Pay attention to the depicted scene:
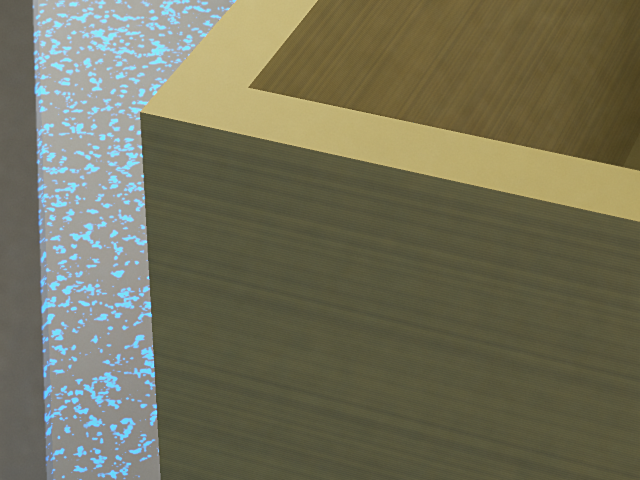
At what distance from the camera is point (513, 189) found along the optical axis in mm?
337

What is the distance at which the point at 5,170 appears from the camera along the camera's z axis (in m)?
1.825

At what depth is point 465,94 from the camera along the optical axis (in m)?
0.504

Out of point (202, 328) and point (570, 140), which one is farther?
point (570, 140)

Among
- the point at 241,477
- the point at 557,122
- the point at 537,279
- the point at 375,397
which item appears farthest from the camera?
the point at 557,122

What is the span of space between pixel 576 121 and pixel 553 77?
0.155ft

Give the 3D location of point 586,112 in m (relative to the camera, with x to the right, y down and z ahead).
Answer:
(0.082, -0.039, 0.649)

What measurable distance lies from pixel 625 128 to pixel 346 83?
322mm

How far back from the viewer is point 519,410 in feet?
1.184

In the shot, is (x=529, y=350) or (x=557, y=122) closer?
(x=529, y=350)

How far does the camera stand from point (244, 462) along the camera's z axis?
393mm

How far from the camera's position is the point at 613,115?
69.3 centimetres

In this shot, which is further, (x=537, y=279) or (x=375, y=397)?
(x=375, y=397)

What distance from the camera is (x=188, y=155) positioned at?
0.357 metres

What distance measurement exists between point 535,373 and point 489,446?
0.020 metres

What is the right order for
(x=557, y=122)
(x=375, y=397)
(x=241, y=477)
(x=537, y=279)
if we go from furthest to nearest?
(x=557, y=122)
(x=241, y=477)
(x=375, y=397)
(x=537, y=279)

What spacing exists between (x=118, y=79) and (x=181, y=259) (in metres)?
0.421

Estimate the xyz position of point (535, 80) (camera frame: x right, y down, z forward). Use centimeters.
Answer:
(5.9, -4.3, 57.2)

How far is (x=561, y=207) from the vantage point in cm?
33.4

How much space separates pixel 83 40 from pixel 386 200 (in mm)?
476

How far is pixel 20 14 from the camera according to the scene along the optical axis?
2.045 metres

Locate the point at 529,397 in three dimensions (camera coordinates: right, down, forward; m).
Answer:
(0.036, 0.027, 0.358)

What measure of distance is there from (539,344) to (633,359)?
0.016m
